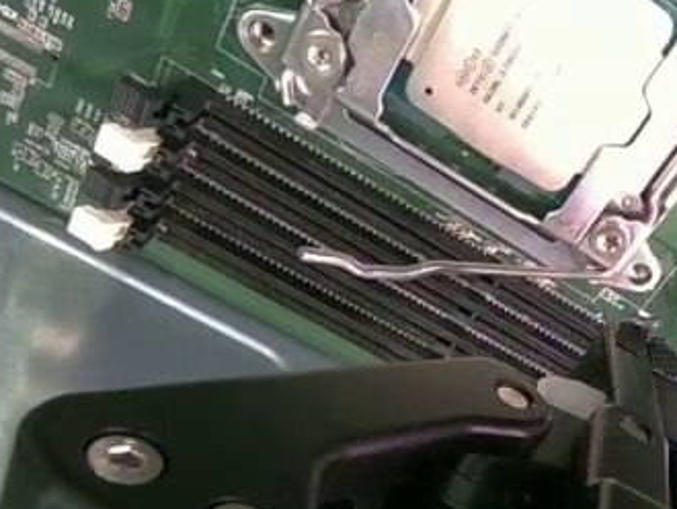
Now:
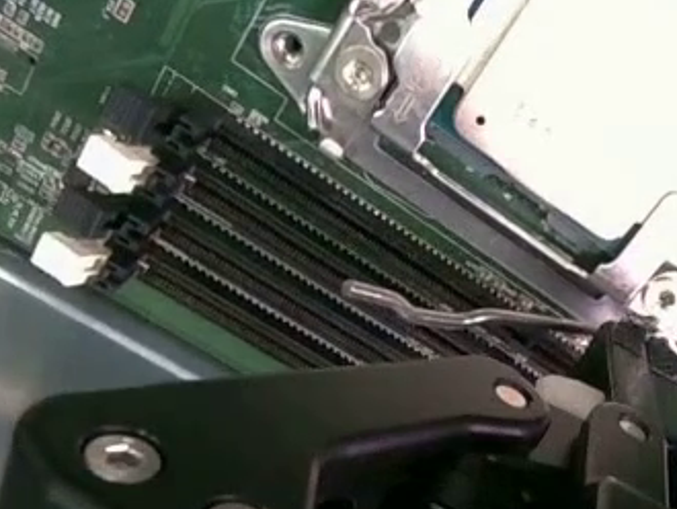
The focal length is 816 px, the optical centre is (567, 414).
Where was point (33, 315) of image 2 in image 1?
[77, 273]
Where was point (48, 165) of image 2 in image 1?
[77, 144]
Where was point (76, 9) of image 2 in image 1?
[85, 11]
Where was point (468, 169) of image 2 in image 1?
[427, 131]
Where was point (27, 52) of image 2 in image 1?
[50, 51]
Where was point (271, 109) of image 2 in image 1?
[254, 88]
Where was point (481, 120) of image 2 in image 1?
[428, 90]
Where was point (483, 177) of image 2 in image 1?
[440, 137]
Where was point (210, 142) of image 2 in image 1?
[204, 120]
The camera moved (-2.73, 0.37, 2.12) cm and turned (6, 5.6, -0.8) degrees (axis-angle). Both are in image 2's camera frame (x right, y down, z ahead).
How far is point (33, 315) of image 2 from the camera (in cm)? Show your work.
Same point in image 1: (77, 273)
Lens distortion: too large to triangulate
Depth by eye: about 14.9 cm
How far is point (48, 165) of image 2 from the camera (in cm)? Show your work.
Same point in image 1: (77, 144)
Lens distortion: too large to triangulate
Depth by eye: about 14.8 cm
